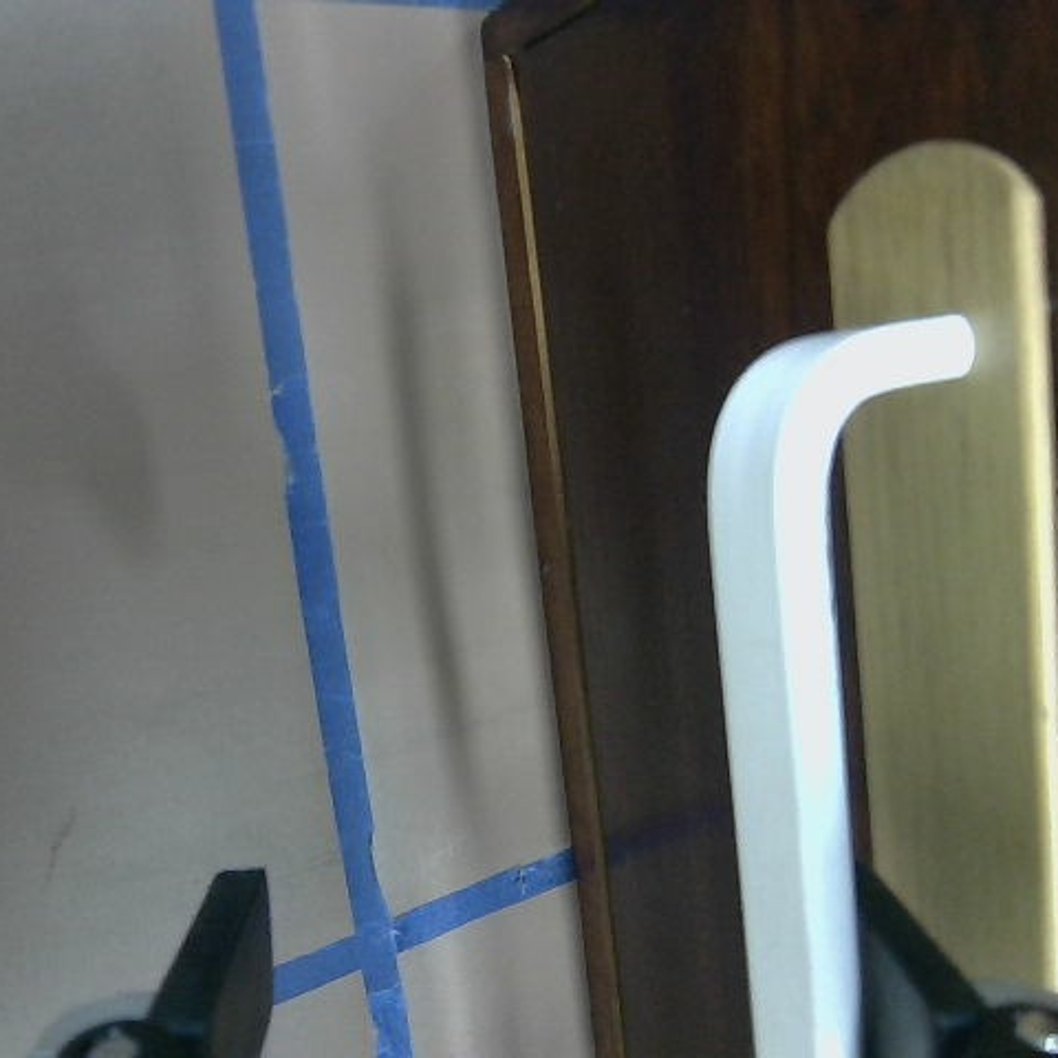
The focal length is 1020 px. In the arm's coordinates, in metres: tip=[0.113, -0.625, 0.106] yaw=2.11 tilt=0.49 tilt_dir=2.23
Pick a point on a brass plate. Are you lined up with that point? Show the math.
Brass plate: pixel (944, 552)
Spot straight below the gripper: (306, 744)
Offset right in the picture ≈ 0.048 m
Offset up in the picture ≈ 0.054 m
Picture right, in the arm's axes = (cos(yaw), sin(yaw)) = (cos(2.11), sin(2.11)) = (-0.513, 0.858)
Picture up, in the arm's axes = (-sin(yaw), cos(yaw)) = (-0.858, -0.513)
Move = offset right * picture right + offset up * picture up = 0.048 * (-0.513, 0.858) + 0.054 * (-0.858, -0.513) = (-0.071, 0.013) m
Target = tip + move = (0.113, -0.625) + (-0.071, 0.013) = (0.042, -0.612) m
Distance to move = sqrt((-0.071)^2 + 0.013^2) = 0.072 m
Lined up (within 0.02 m)? 0.072 >= 0.02, so no
